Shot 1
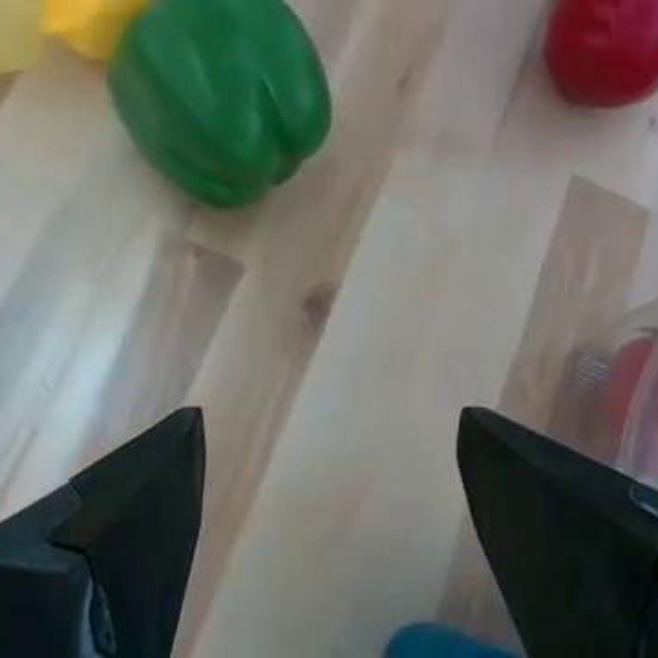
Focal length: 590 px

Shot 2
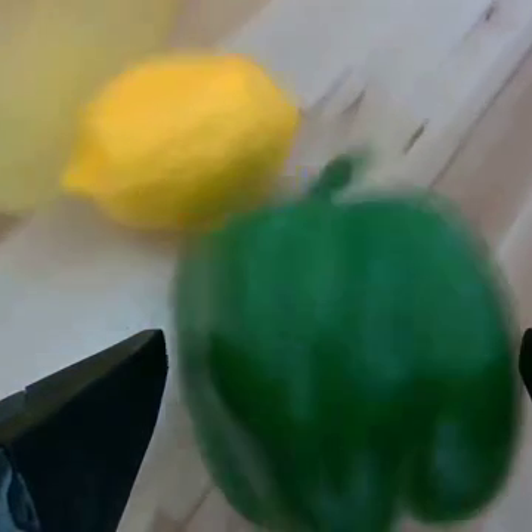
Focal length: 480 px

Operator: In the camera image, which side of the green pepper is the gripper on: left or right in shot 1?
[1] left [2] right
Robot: 2
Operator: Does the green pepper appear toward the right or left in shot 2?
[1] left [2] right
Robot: 2
